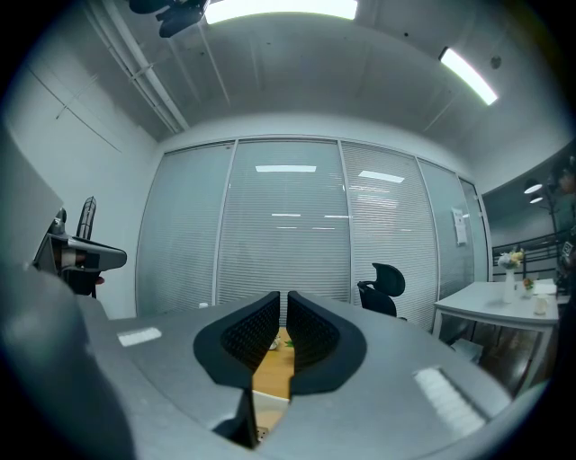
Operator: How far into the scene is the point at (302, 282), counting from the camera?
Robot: 0.95 m
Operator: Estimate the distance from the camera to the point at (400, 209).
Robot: 1.04 m
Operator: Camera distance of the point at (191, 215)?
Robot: 1.10 m
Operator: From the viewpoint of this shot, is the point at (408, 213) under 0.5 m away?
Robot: No
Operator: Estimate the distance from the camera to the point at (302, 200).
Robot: 1.08 m
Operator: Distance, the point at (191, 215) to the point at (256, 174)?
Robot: 0.70 m
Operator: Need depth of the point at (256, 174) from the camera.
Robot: 1.16 m
